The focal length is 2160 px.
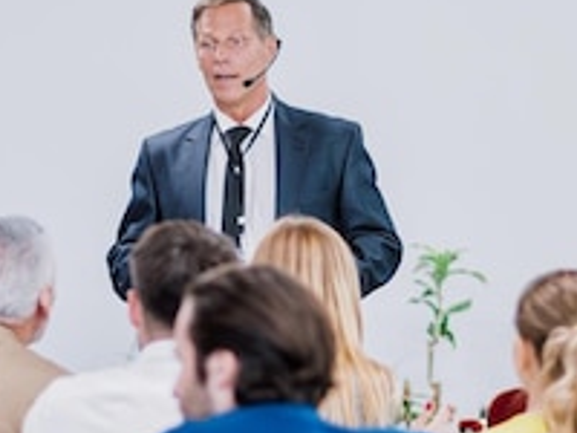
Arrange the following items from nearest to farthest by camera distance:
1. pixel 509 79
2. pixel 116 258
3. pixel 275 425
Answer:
pixel 275 425
pixel 116 258
pixel 509 79

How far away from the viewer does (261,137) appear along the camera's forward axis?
580 cm

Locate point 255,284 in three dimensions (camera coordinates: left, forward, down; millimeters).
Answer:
(44, 2876, 90)

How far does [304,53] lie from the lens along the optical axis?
7348 millimetres

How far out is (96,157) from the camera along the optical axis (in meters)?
7.49

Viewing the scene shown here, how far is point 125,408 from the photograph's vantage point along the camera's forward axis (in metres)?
3.41

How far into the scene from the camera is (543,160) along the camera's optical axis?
288 inches

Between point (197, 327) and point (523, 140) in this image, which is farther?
point (523, 140)

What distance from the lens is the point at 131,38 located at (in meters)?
7.45

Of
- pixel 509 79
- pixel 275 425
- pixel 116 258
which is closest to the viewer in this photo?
pixel 275 425

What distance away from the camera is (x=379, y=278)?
17.8 ft

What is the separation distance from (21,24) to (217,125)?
1860 mm

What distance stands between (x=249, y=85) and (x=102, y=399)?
2.37 meters

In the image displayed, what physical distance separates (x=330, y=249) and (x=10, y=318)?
2.37 ft

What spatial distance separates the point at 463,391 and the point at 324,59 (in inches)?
48.2

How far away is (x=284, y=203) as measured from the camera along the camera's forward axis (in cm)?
572

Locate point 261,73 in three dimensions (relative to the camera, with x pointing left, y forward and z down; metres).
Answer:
(0.07, 5.71, -0.38)

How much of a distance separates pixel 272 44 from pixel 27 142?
6.55 ft

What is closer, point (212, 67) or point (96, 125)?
point (212, 67)

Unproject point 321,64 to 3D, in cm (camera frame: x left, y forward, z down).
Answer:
(-11, 734, -51)

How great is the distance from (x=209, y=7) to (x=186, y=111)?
1.83m

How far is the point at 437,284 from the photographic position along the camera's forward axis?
7.12 metres

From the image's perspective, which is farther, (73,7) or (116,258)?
(73,7)
